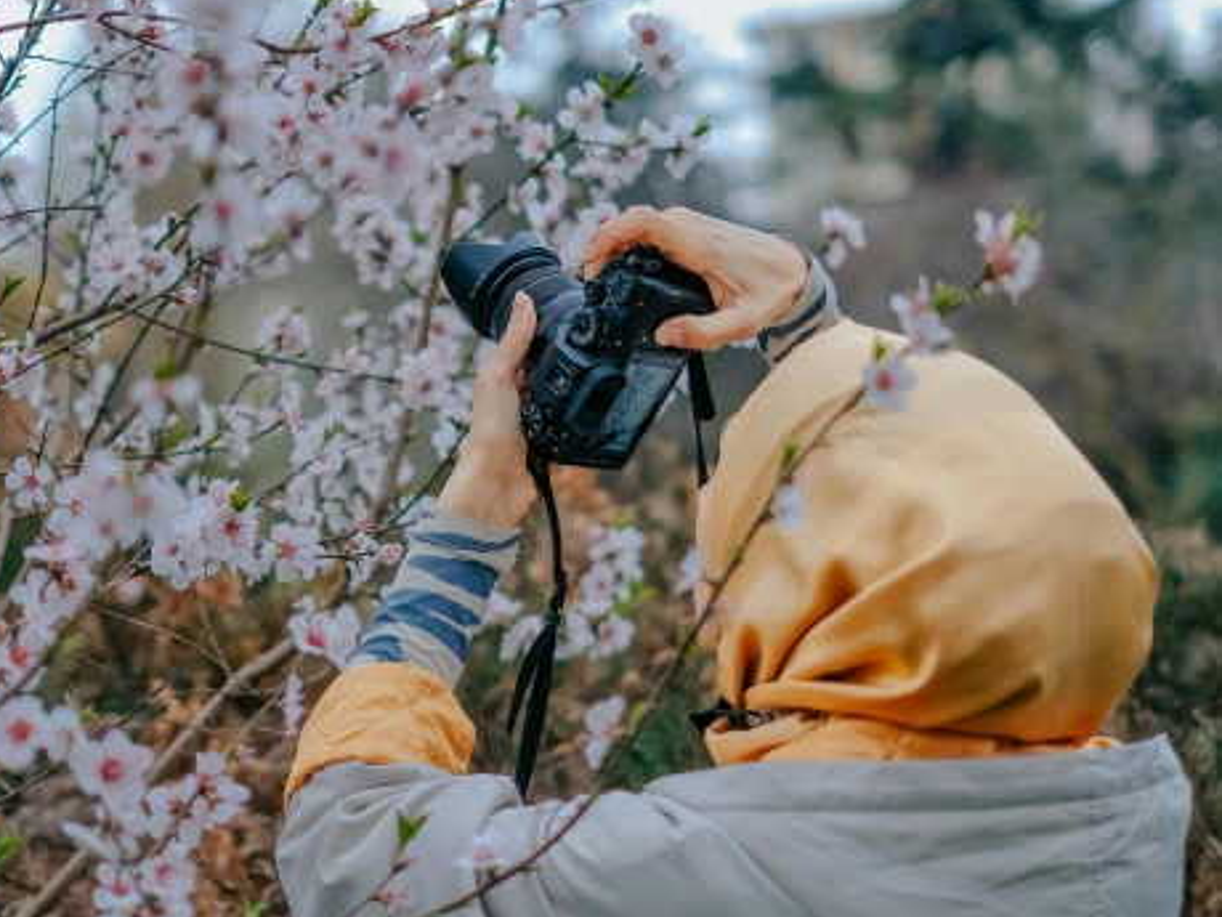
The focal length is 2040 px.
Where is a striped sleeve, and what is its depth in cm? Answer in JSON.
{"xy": [439, 594], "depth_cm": 114.1}
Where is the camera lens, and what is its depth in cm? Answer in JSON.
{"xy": [506, 280], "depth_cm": 130.1}
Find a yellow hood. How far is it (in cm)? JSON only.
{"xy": [920, 567], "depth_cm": 100.1}
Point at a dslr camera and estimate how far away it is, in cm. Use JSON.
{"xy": [583, 341], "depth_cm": 117.5}
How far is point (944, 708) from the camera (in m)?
1.02
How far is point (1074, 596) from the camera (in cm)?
101.1
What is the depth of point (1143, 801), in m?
1.06
